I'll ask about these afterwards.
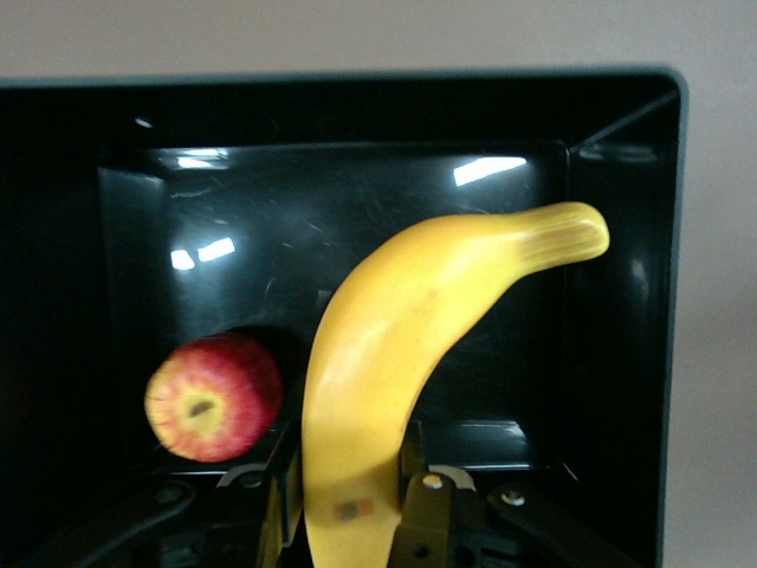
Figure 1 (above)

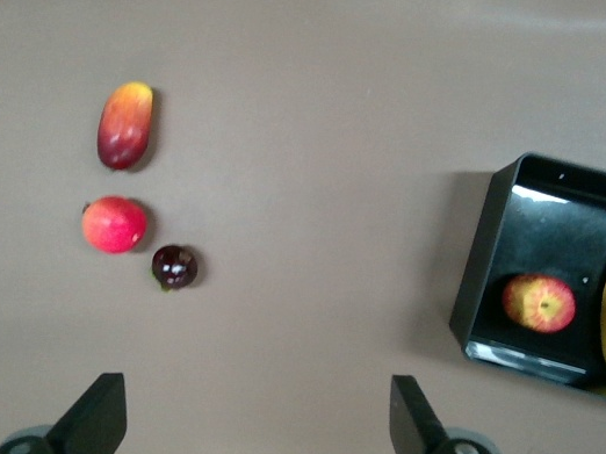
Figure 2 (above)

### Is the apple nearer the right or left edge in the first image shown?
Left.

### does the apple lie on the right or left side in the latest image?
Right.

